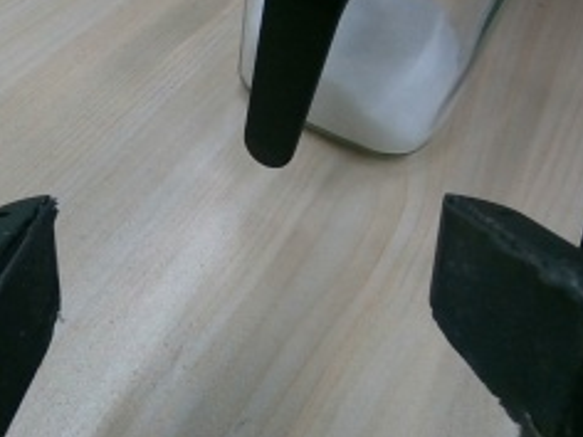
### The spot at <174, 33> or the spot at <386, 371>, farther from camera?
spot at <174, 33>

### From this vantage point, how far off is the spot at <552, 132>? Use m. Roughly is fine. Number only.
0.21

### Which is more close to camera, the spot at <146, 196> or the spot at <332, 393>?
spot at <332, 393>

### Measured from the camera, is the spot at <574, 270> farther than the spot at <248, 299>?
no

